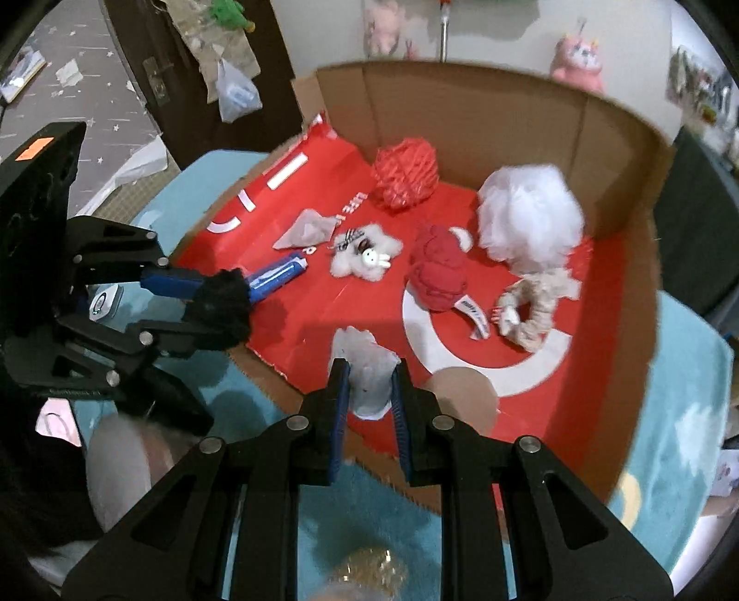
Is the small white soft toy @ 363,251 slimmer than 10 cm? Yes.
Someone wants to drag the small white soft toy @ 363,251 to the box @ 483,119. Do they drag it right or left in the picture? right
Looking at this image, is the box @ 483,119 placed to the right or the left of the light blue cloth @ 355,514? right
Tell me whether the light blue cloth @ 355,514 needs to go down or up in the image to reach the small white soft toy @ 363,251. up
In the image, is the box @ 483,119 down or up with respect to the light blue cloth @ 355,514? up
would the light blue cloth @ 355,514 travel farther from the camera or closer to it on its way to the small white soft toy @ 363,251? farther
